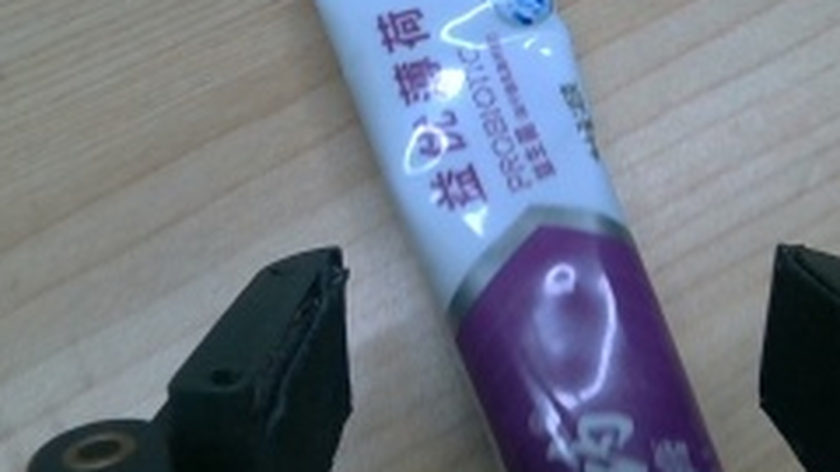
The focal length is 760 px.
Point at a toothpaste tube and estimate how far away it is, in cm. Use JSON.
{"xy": [446, 29], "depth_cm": 13.3}
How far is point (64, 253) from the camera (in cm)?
13.8
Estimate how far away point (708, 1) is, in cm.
15.3
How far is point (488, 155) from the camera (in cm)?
12.7
